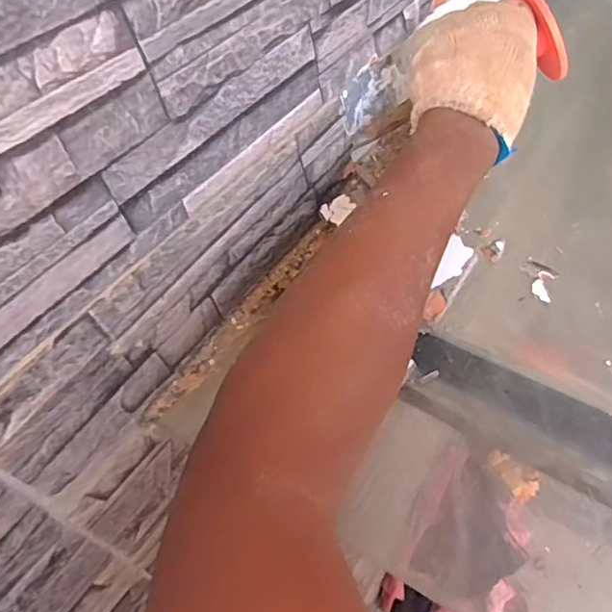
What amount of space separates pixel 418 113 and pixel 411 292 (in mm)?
141

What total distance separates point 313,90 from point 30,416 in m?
0.245

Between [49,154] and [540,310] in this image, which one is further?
[540,310]

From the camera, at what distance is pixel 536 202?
42.3 cm

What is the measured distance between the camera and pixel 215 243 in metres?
0.364

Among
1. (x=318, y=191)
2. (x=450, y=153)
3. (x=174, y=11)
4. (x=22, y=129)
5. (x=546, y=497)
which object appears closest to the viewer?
(x=22, y=129)

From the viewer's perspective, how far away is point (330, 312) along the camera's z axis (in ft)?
0.969

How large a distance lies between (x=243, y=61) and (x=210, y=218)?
91 mm

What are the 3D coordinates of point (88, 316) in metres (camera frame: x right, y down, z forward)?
(-0.103, 0.003, 0.313)

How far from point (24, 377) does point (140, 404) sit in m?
0.083

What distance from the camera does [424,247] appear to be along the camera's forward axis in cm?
32.7

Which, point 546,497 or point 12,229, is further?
point 546,497

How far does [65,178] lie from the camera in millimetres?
270

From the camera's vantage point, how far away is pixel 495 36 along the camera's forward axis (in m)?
0.361

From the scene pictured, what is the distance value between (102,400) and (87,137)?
15.0cm

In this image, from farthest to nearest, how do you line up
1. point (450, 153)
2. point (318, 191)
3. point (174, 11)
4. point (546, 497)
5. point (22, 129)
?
point (318, 191)
point (450, 153)
point (546, 497)
point (174, 11)
point (22, 129)

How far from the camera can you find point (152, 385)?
0.376 meters

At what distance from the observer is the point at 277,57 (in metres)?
0.335

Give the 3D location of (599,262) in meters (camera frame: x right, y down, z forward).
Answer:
(0.215, -0.032, 0.379)

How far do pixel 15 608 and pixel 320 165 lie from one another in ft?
1.053

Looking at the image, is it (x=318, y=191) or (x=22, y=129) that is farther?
(x=318, y=191)

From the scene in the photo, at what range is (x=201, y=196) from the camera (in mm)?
337

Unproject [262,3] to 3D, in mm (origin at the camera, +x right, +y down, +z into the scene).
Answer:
(-20, -165, 309)
